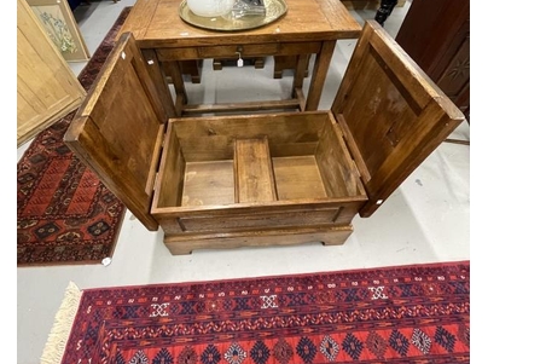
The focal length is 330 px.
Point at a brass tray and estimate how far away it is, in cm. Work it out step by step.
Position in the image: (238, 23)
Edges: (185, 21), (286, 9)
Apparent size = sqrt((286 - 185)**2 + (21 - 9)**2) = 102 px
True size ~ 48.3 cm
Distance = focal length * true size / apparent size = 330 * 48.3 / 102 = 156.3 cm
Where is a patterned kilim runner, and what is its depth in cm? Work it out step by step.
Position in the image: (65, 194)
Edges: (53, 261), (123, 10)
Apparent size = sqrt((123 - 53)**2 + (261 - 10)**2) = 261 px
True size ~ 138.4 cm
Distance = focal length * true size / apparent size = 330 * 138.4 / 261 = 175.0 cm
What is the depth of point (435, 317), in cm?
136.6
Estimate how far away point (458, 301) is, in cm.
140.1
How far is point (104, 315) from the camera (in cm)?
139.0
